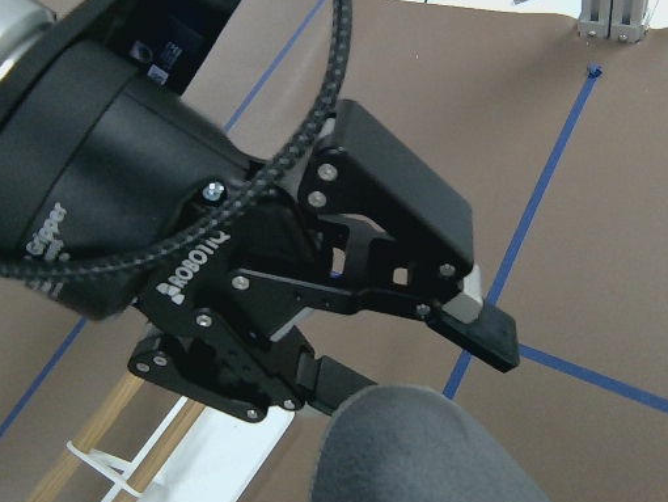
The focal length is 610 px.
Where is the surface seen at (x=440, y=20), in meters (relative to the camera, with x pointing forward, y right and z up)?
(0.764, 0.137, 0.296)

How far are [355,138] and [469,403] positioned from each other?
0.381m

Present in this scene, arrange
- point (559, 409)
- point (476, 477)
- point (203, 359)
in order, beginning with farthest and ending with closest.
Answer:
1. point (559, 409)
2. point (203, 359)
3. point (476, 477)

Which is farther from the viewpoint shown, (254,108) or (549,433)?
(254,108)

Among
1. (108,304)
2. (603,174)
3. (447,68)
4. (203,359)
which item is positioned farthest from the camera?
(447,68)

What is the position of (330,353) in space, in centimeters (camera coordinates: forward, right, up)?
(57.4, -0.3, -9.6)

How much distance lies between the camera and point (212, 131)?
191mm

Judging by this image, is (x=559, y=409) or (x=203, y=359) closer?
(x=203, y=359)

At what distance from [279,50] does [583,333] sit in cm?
55.0

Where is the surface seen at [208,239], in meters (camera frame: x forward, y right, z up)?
(0.181, -0.037, 0.004)

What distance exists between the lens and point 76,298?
19.1 centimetres

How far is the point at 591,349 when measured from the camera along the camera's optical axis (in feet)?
1.660

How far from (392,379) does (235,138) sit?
385 mm

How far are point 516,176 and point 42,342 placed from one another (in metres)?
0.549

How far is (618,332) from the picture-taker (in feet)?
1.661

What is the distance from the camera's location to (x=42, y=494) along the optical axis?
0.454 meters

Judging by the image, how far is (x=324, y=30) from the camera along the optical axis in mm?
823

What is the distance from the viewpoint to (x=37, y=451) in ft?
2.031

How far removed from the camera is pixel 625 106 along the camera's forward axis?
616mm

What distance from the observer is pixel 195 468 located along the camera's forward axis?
0.556m

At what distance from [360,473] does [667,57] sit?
2.009 ft

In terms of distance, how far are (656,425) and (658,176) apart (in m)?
0.235

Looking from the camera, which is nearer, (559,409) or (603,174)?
(559,409)
